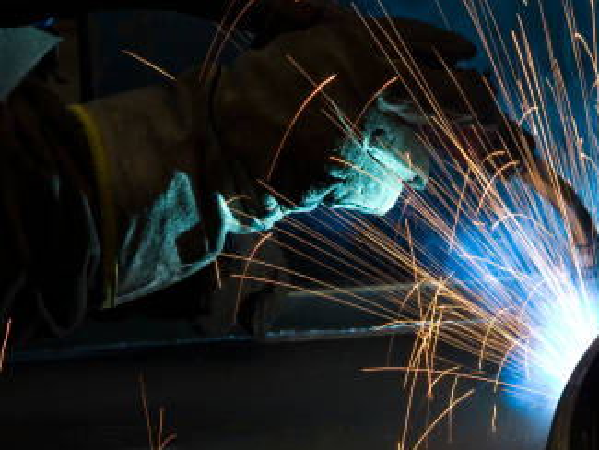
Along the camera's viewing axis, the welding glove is 110.9cm out.
